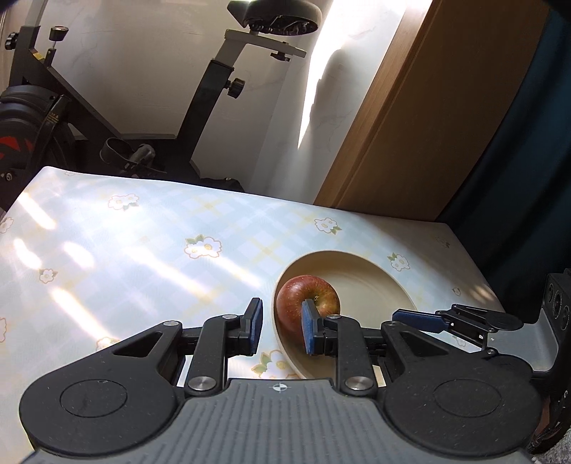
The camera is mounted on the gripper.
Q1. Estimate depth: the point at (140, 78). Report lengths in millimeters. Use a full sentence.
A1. The point at (140, 78) is at a depth of 725 millimeters.

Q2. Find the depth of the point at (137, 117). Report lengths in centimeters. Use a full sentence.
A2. The range from the camera to the point at (137, 117) is 82.0 centimeters.

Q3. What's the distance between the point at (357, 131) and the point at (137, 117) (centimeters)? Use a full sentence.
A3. The segment joining the point at (357, 131) and the point at (137, 117) has a length of 83.0 centimeters.

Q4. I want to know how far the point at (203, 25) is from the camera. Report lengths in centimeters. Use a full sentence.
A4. The distance between the lens and the point at (203, 25) is 64.8 centimeters.

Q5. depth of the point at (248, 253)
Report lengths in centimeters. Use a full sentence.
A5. The range from the camera to the point at (248, 253) is 31.5 centimeters.

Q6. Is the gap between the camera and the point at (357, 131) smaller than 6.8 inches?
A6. nope

